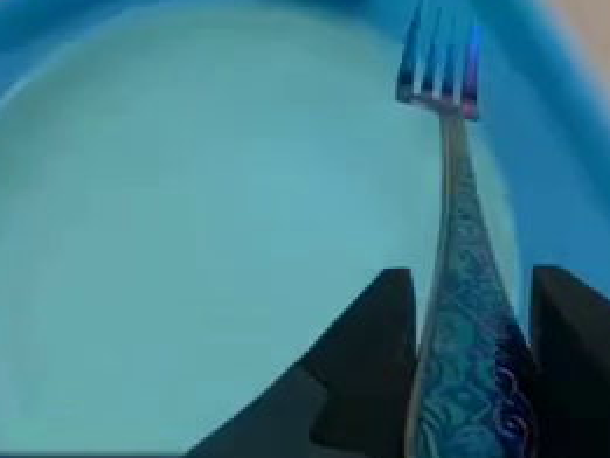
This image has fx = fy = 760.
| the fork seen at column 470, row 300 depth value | 10.0 centimeters |
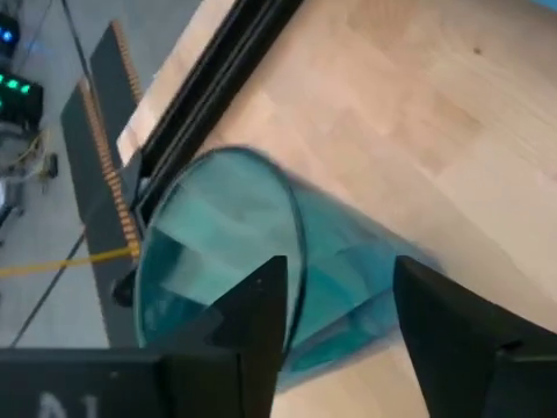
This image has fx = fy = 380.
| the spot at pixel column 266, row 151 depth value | 34.3 centimeters |
